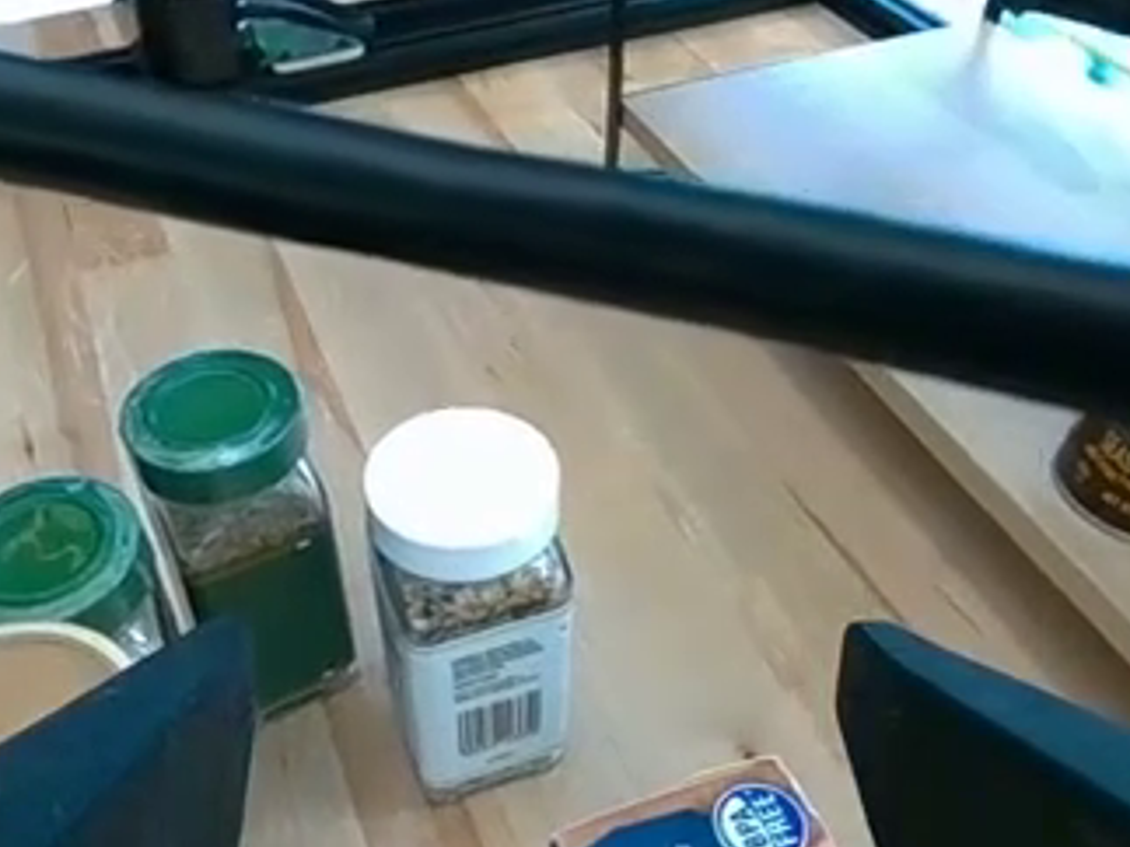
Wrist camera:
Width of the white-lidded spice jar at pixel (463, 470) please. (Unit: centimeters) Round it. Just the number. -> 5
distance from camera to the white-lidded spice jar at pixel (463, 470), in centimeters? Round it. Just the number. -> 25
